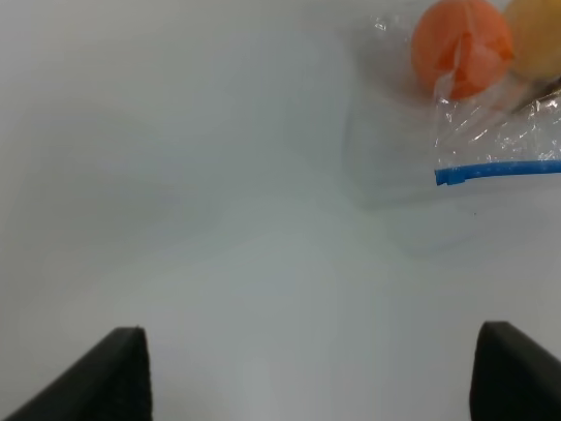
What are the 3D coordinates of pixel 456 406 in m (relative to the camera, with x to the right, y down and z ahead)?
(0.103, 0.115, 0.366)

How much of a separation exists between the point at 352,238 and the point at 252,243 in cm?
6.9

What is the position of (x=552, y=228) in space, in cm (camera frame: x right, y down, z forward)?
(19.7, 1.3, 45.2)

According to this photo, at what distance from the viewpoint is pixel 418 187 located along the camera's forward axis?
456 mm

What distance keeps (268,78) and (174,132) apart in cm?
9.1

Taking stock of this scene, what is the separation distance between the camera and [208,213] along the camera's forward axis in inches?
16.61

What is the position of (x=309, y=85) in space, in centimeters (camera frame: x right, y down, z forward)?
(2.3, -9.9, 49.6)

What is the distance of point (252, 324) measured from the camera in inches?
14.98

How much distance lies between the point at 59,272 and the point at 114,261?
0.03 metres

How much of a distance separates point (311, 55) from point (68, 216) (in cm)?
23.2

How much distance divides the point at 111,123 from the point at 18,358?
17.7 cm

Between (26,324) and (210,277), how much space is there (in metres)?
0.11

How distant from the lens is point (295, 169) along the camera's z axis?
452 mm

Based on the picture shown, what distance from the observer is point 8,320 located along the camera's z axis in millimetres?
364

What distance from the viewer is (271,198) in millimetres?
436

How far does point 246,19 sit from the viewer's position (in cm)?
52.6

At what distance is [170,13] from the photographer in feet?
1.70

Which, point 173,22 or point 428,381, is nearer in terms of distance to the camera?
point 428,381

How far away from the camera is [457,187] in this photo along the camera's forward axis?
1.516ft
